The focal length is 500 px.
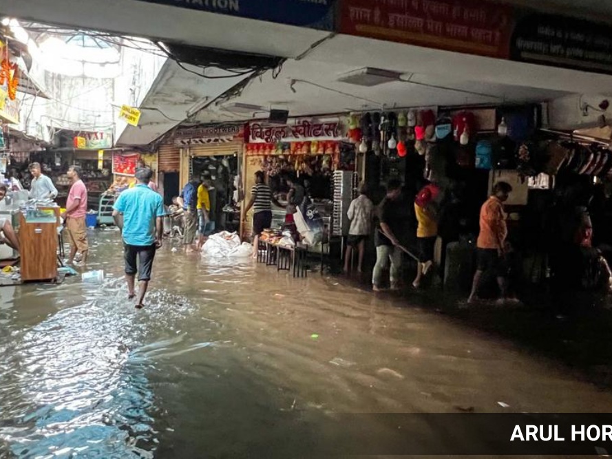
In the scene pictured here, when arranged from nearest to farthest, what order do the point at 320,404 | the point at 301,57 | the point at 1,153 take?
1. the point at 320,404
2. the point at 301,57
3. the point at 1,153

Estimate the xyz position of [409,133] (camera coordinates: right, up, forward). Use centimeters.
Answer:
(203, 188, 989)

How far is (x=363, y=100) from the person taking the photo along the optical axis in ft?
30.8

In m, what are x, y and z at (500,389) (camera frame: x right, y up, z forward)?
(1.80, -1.48, 4.70)

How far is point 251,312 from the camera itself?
6978 mm

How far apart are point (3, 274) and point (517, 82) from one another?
8.65 meters

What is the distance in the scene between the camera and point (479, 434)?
3.85 meters

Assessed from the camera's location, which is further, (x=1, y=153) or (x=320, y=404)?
(x=1, y=153)

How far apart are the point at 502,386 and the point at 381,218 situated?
3956 mm

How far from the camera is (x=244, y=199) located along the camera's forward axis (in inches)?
554

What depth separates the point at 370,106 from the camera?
1002 cm

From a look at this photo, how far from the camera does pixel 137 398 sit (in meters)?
4.14

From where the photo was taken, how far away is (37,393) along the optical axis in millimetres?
4125

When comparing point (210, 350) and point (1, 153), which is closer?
point (210, 350)

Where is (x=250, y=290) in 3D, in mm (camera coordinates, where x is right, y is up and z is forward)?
(-940, -1016, 8351)

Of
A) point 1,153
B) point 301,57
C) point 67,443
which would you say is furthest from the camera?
point 1,153

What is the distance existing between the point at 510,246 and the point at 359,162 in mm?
3672

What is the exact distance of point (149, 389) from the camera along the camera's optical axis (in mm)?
4314

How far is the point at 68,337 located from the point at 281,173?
26.1ft

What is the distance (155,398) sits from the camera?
4.15 metres

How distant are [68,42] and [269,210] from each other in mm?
11479

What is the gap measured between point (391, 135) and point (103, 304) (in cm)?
623

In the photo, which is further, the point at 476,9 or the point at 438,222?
the point at 438,222
